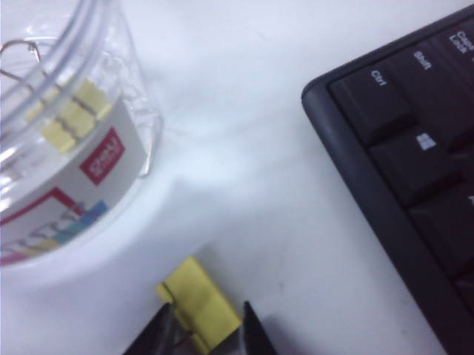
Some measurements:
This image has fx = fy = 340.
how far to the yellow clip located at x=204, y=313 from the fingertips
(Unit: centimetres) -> ~0.6 cm.
